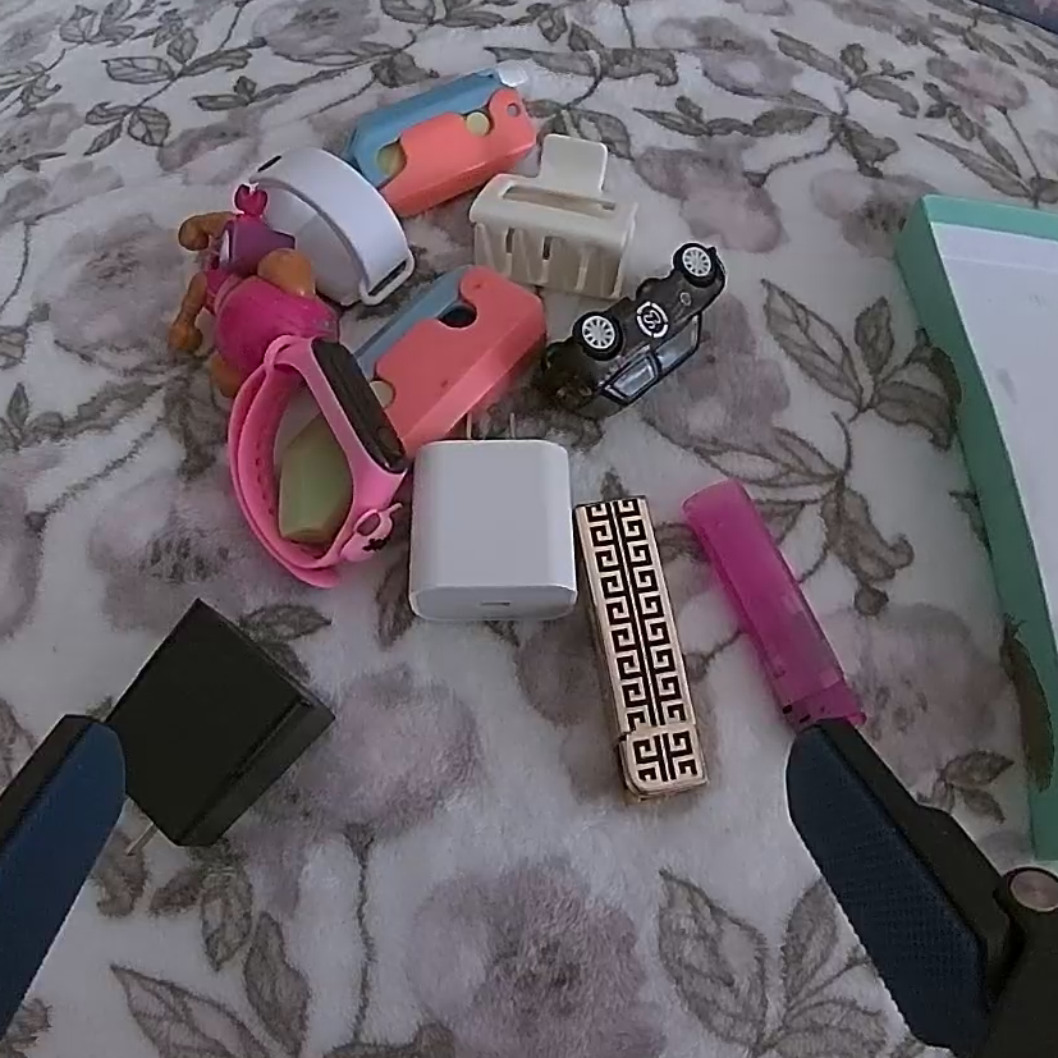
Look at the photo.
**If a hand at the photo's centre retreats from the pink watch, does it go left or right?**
right

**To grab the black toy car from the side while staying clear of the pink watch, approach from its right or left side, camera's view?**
right

